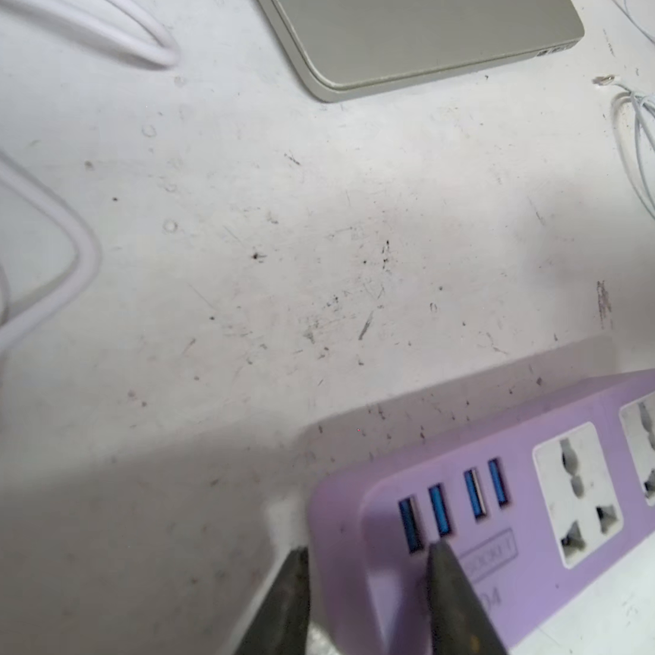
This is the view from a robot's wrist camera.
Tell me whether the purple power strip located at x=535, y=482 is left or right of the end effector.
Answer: Right.
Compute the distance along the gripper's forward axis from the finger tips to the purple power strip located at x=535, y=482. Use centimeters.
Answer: 2.6 centimeters.
